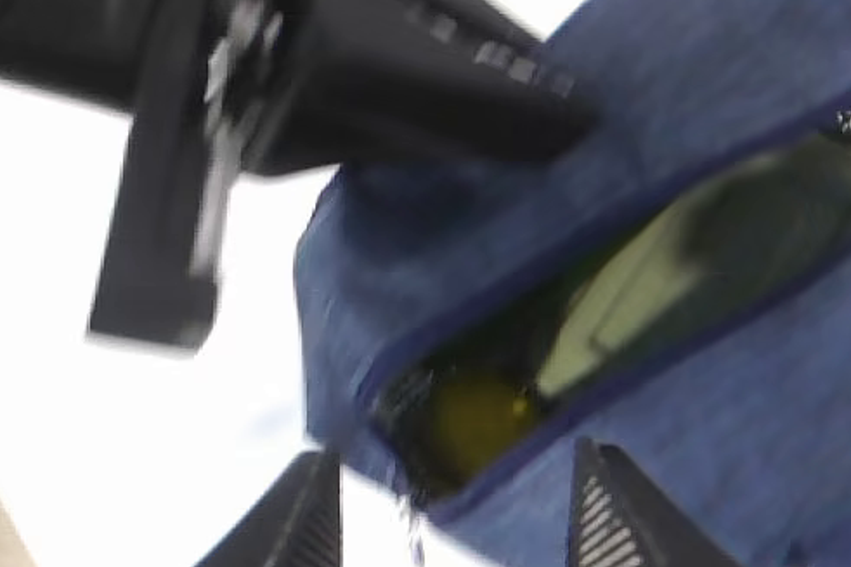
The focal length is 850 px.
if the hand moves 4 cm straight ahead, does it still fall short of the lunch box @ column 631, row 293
yes
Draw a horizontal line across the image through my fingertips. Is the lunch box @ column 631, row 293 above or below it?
above
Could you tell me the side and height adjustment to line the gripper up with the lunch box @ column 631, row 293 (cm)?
4.0 cm to the right; 0.3 cm up
